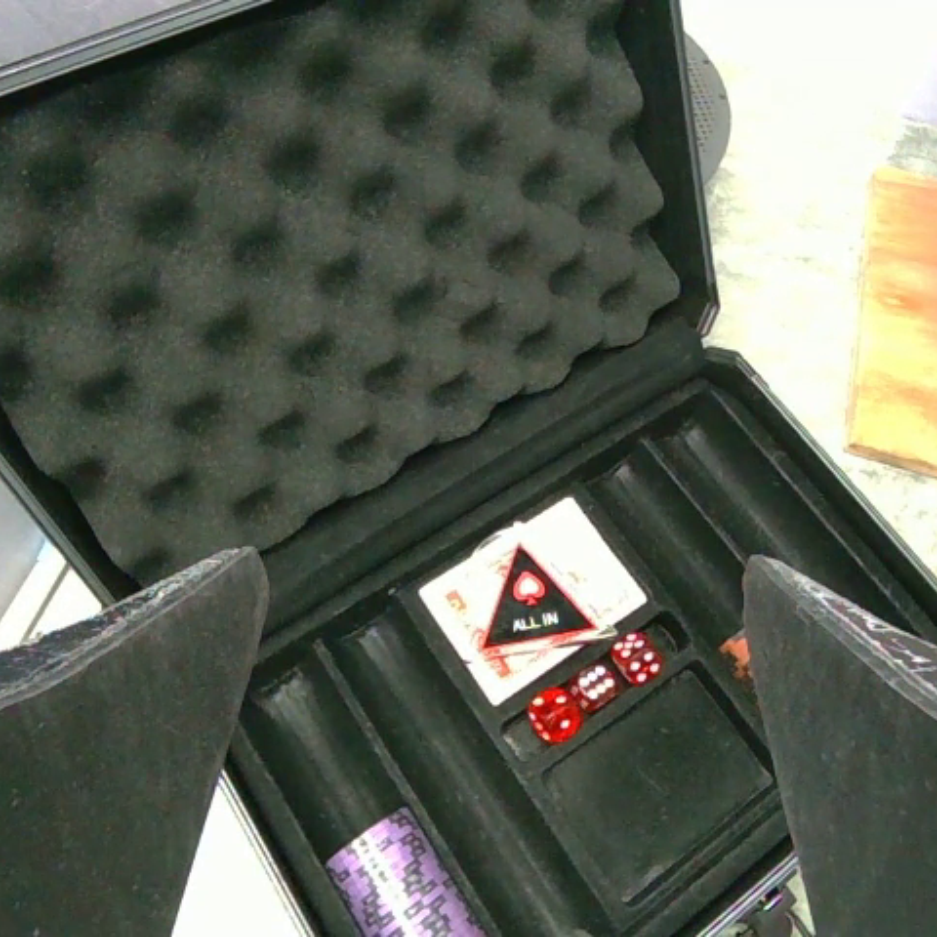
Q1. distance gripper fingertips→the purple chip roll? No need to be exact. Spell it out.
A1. Two hundred thirty-nine millimetres

